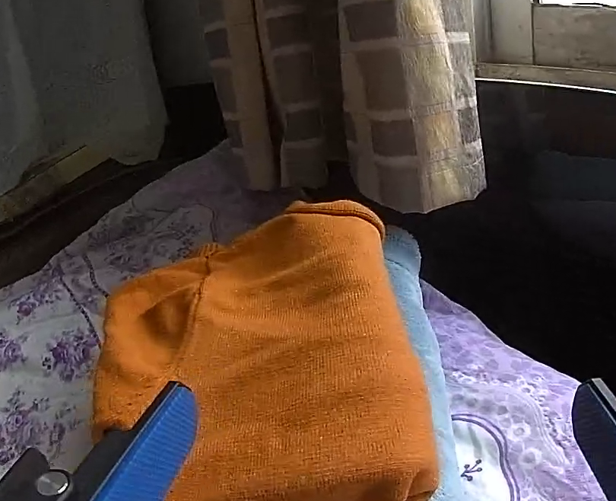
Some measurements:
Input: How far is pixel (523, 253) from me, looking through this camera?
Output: 547 mm
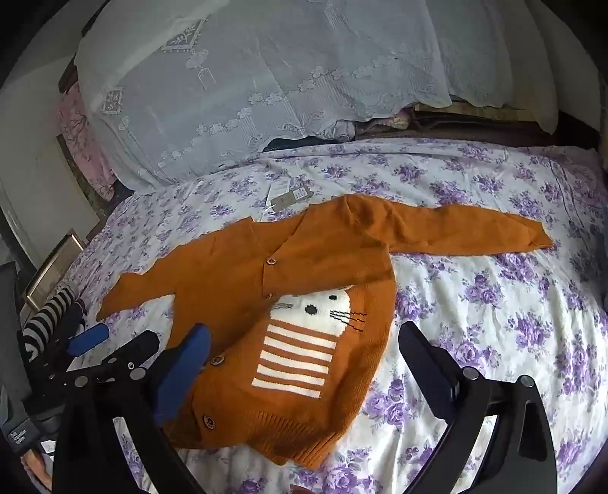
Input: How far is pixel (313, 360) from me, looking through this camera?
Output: 189 mm
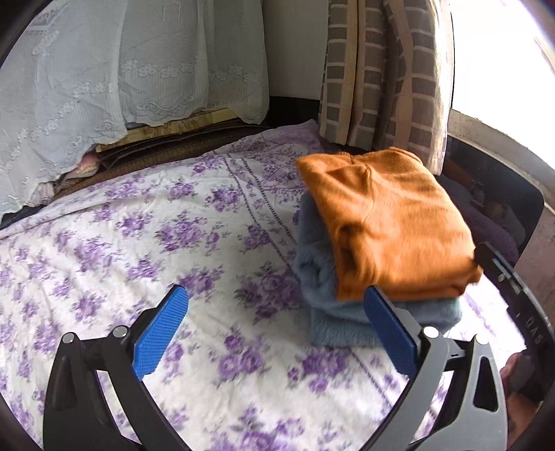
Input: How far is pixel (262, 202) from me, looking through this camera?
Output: 343 mm
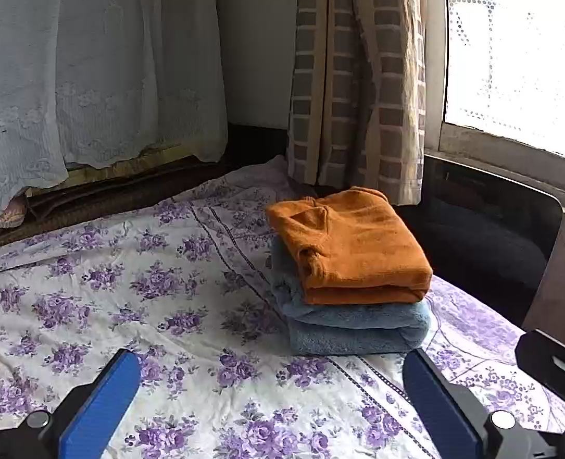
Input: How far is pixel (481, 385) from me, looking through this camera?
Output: 271 mm
